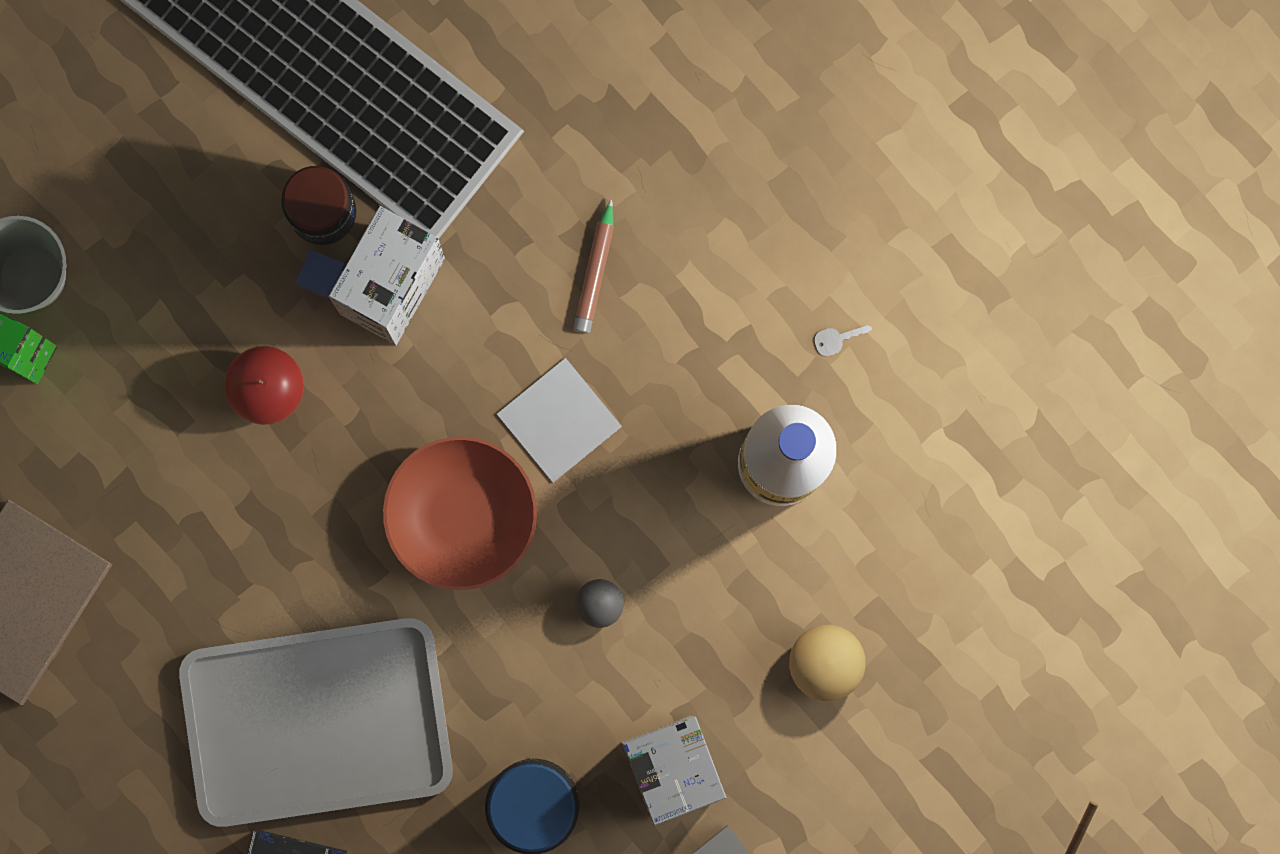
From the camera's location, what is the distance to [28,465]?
11.740 ft

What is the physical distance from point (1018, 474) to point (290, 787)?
69.7cm

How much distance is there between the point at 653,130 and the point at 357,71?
0.267 metres

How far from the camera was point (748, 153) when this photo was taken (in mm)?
3604

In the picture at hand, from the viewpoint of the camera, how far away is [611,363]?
3.590m

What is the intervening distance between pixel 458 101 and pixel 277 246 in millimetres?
205

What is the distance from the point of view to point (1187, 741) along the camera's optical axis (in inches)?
140.66

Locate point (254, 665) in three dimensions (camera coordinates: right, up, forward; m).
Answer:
(-0.338, -0.209, 3.565)

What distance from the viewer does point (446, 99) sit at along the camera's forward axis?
3.588 metres

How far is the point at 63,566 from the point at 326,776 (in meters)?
0.294

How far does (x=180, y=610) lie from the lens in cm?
357.1

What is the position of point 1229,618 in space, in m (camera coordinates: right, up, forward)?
(0.520, -0.169, 3.581)

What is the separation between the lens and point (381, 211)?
3.432 m

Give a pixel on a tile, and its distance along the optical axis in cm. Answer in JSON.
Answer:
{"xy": [559, 420], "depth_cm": 358.3}

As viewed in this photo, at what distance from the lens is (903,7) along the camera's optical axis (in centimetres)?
361.5
